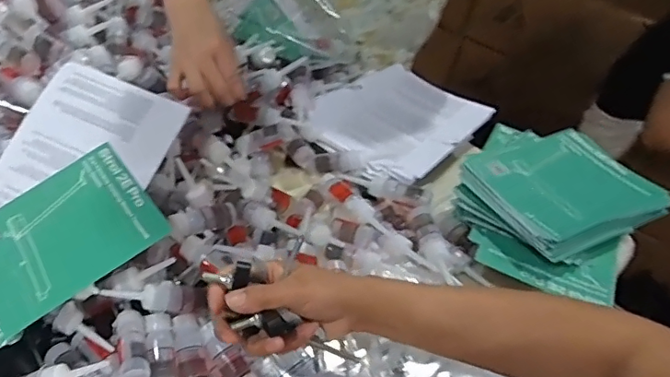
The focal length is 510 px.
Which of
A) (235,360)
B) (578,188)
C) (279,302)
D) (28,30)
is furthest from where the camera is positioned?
(578,188)

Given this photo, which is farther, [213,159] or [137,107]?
[213,159]

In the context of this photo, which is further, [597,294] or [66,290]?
[597,294]

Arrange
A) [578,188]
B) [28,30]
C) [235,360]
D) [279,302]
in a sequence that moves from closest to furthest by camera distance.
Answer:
[279,302], [235,360], [28,30], [578,188]

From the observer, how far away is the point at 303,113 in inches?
27.96

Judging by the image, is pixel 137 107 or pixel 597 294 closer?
pixel 137 107

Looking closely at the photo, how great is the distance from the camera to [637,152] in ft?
4.587

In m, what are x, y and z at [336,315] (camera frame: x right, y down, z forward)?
(-0.001, 0.103, 0.416)

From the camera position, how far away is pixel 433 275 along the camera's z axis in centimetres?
56.9

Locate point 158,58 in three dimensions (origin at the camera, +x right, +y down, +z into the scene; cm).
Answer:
(-23.0, -16.8, 64.6)

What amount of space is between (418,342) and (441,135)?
369 mm

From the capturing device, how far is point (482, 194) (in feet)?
1.968

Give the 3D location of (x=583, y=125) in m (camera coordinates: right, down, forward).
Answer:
(0.628, -0.155, 1.537)

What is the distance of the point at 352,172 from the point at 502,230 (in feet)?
0.602

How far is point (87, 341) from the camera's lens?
41.7 cm

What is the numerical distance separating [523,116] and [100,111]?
144.4 centimetres

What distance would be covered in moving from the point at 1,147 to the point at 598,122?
4.631ft

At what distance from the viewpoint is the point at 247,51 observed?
0.703m

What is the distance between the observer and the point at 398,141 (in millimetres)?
726

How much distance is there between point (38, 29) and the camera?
1.755ft

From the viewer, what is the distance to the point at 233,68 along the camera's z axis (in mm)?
580

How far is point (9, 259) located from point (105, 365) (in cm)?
12.9

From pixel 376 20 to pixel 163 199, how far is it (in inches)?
18.33
